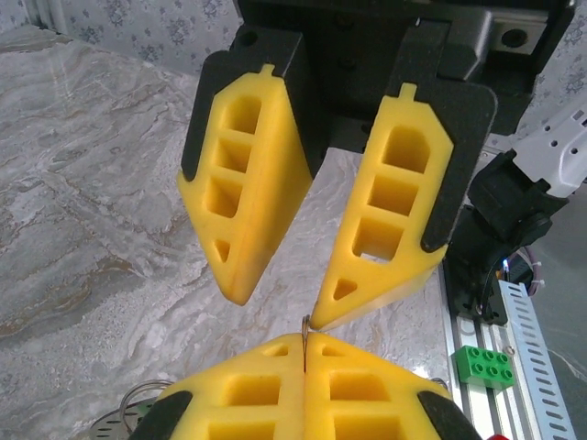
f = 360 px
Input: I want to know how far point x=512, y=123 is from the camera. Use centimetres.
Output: 11.3
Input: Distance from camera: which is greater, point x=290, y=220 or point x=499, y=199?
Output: point x=499, y=199
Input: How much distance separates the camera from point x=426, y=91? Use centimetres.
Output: 8.5
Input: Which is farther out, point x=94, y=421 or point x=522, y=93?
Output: point x=94, y=421
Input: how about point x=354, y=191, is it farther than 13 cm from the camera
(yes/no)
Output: No.
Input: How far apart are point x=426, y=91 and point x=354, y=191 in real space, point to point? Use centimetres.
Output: 2.9
